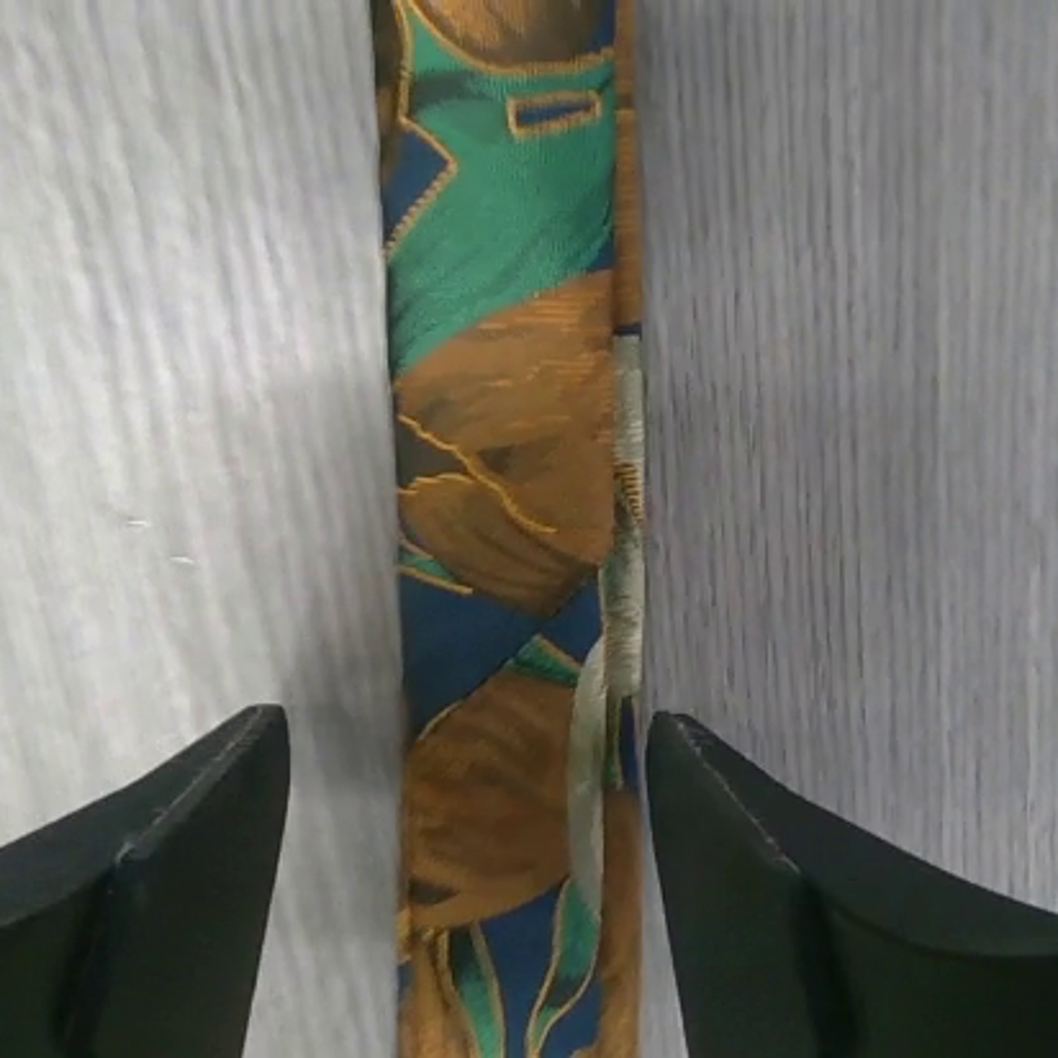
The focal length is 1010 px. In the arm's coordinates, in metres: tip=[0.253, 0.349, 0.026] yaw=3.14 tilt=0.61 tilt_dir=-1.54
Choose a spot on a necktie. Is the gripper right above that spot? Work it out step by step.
Necktie: at (504, 96)
Where the gripper would land: (462, 736)
Error right in the image ≈ 0.005 m
Error up in the image ≈ 0.083 m
Image right, in the arm's axes = (cos(yaw), sin(yaw)) = (cos(3.14), sin(3.14)) = (-1.000, 0.002)
Image up, in the arm's axes = (-sin(yaw), cos(yaw)) = (-0.002, -1.000)
Move = error right * image right + error up * image up = 0.005 * (-1.000, 0.002) + 0.083 * (-0.002, -1.000) = (-0.005, -0.083) m
New position = tip + move = (0.253, 0.349) + (-0.005, -0.083) = (0.248, 0.266) m
Length of the move = sqrt((-0.005)^2 + (-0.083)^2) = 0.083 m
Lined up (within 0.02 m)? 0.083 >= 0.02, so no
